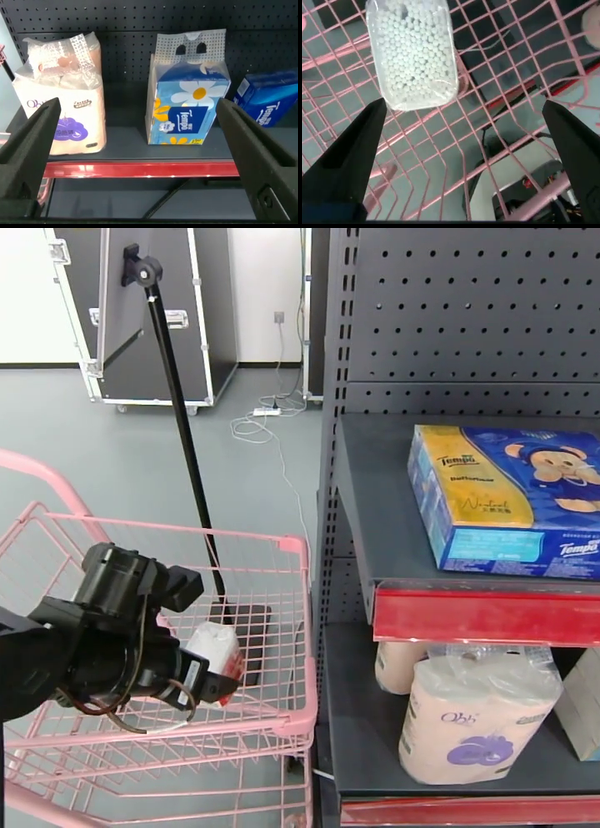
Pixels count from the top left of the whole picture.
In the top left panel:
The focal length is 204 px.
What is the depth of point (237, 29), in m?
0.54
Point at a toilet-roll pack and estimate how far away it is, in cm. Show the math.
Pixel: (63, 93)
Endpoints: (19, 97), (102, 91)
Span in pixels = sqrt((102 - 19)^2 + (97 - 91)^2) = 83 px
Real span: about 15.3 cm
Distance = focal length * real span / span in pixels = 204 * 15.3 / 83 = 37.6 cm
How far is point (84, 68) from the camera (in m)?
0.38
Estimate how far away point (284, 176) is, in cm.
7.3
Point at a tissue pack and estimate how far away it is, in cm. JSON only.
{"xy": [190, 102], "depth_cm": 39.7}
